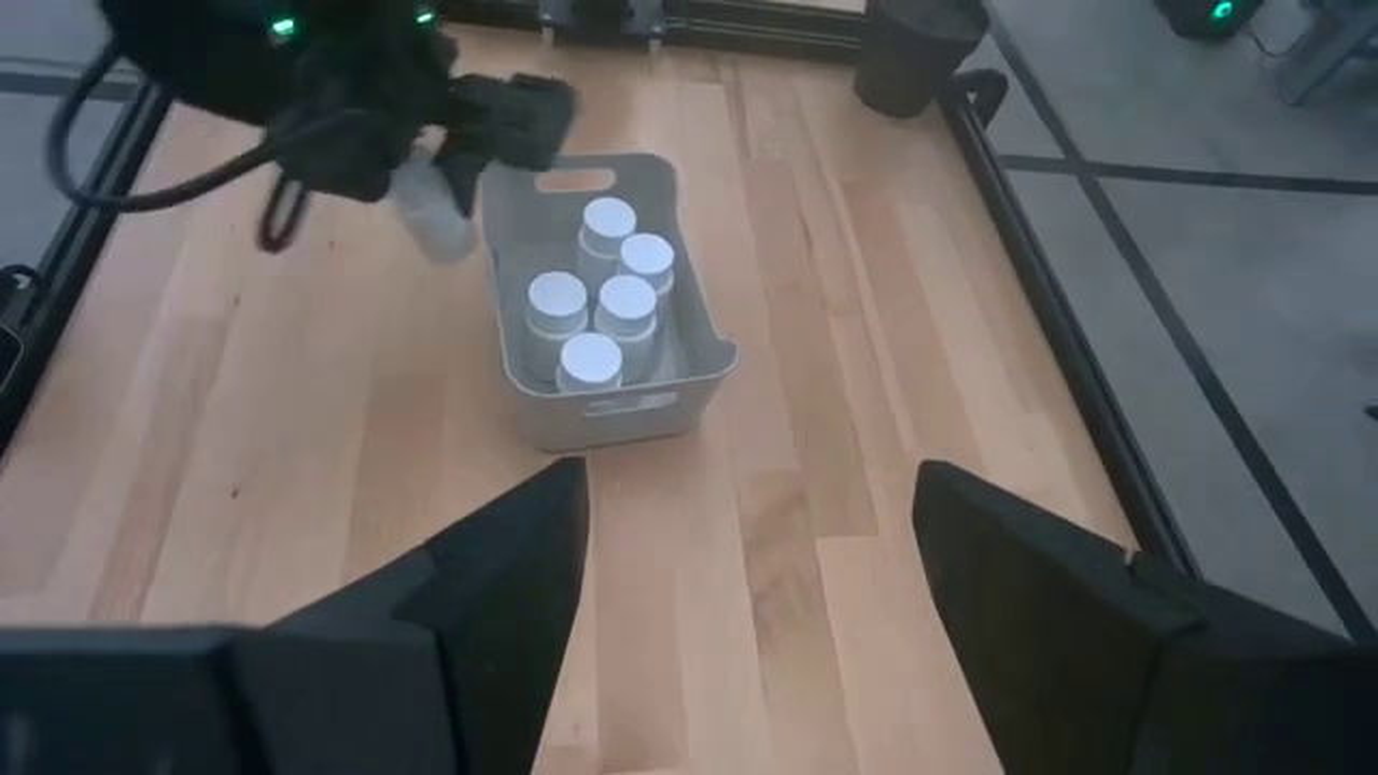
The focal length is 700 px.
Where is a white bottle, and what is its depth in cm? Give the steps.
Pixel: (556, 293)
Edges: (556, 272), (556, 369)
Apparent size = 369 - 272 = 97 px
Physical size ≈ 6.2 cm
Depth = focal length × physical size / apparent size = 700 × 6.2 / 97 = 44.7 cm
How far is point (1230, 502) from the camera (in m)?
1.621
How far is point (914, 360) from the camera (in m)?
0.548
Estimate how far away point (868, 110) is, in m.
0.723
